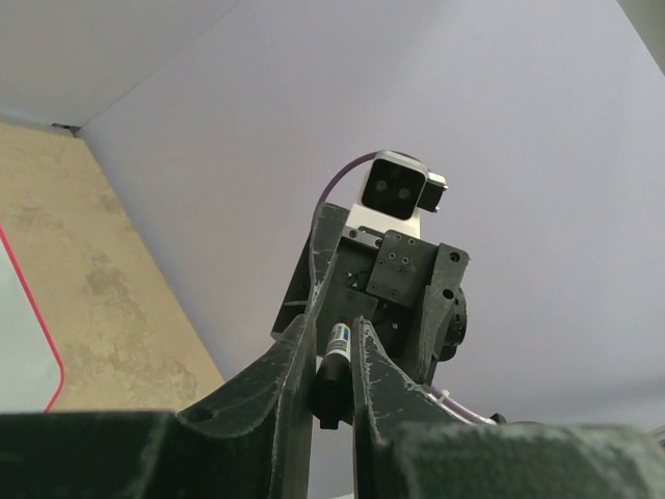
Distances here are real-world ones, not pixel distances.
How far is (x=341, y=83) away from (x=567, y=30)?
38.3cm

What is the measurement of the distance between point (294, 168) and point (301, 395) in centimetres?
76.0

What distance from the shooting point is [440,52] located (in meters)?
0.754

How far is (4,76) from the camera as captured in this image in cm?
70.8

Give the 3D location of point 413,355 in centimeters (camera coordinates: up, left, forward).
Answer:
(-5.6, -4.3, 23.3)

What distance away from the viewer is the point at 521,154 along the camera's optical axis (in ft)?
2.405

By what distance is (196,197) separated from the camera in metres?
0.885

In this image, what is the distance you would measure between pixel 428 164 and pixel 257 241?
1.149ft

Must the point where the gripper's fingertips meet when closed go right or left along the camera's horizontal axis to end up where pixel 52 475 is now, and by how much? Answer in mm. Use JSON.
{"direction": "left", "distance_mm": 20}

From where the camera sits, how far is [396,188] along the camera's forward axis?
13.13 inches

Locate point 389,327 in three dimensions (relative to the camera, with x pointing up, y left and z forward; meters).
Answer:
(-0.052, -0.038, 0.295)

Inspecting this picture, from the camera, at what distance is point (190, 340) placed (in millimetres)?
854

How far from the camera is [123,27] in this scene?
73.8cm

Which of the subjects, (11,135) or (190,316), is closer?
(11,135)

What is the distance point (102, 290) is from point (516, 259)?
68.5 cm

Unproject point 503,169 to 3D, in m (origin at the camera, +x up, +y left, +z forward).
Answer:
(0.135, -0.291, 0.742)

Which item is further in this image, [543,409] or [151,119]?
[151,119]

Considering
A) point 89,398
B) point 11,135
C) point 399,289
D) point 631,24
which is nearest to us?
point 399,289

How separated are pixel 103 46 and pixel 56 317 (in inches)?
17.57

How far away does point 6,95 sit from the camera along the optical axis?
29.23 inches

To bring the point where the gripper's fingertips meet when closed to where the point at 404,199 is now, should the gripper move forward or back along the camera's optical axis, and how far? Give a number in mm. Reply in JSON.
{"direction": "forward", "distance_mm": 187}

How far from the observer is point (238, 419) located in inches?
2.76

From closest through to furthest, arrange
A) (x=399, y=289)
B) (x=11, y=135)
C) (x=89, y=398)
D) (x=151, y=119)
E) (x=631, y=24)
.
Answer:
1. (x=399, y=289)
2. (x=89, y=398)
3. (x=631, y=24)
4. (x=11, y=135)
5. (x=151, y=119)

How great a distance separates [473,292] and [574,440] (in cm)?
77.3

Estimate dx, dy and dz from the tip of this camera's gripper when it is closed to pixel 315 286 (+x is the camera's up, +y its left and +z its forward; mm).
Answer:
(5, 10, 101)

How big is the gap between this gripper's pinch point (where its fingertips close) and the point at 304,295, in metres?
0.148
